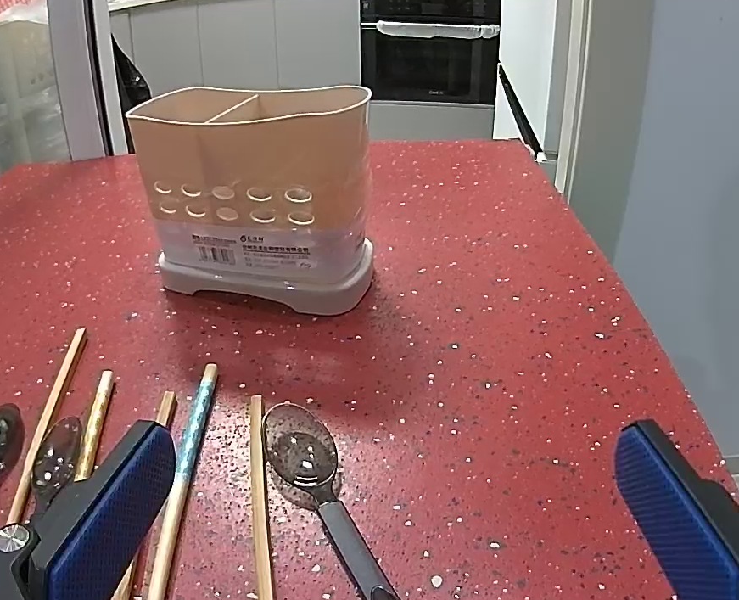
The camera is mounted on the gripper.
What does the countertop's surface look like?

It is red with scattered light and dark speckles.

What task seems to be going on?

Sorting utensils into a holder

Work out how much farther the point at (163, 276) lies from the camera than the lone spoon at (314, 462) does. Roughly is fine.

Depth difference is 12 centimetres.

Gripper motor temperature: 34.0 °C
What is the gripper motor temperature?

34.0 °C

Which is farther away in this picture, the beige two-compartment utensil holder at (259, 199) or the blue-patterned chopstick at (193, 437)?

The beige two-compartment utensil holder is the more distant one.

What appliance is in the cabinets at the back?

Oven

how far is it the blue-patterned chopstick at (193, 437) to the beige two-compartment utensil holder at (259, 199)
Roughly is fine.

Roughly 14 centimetres.

